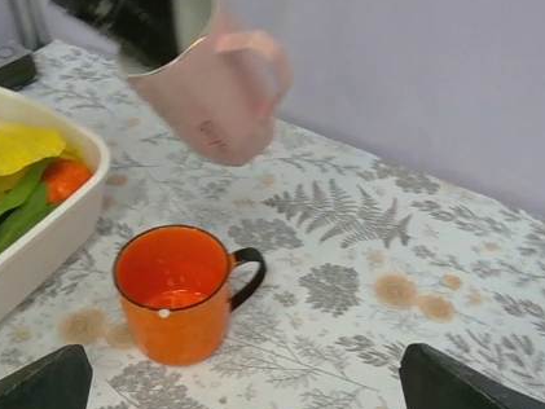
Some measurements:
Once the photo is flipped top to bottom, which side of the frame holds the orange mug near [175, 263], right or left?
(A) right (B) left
B
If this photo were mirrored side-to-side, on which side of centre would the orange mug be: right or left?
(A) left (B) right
B
